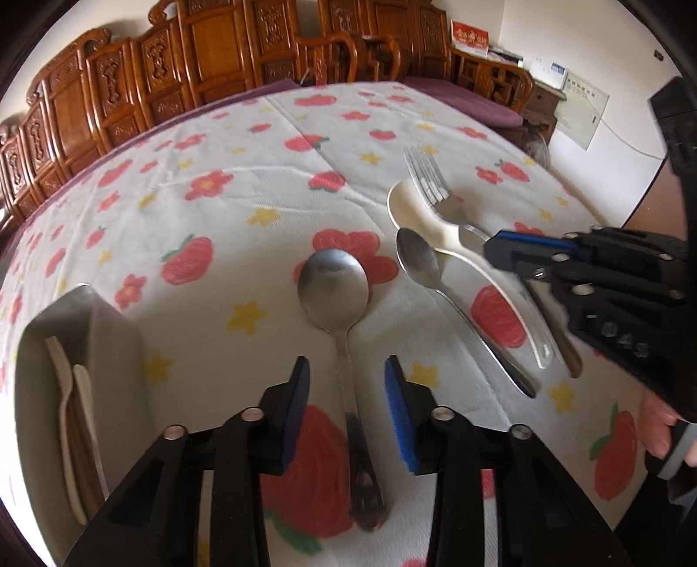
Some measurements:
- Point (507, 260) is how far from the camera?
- Point (507, 260) sits about 124 mm away.
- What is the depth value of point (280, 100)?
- It's roughly 393 mm from the lens.
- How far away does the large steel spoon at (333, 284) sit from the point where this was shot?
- About 166 mm from the camera.
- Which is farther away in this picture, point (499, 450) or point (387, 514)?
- Point (387, 514) sits farther back.
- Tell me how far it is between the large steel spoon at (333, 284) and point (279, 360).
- It's about 57 mm.
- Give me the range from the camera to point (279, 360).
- Looks like 147 mm.
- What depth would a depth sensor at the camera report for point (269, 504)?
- That's 103 mm.
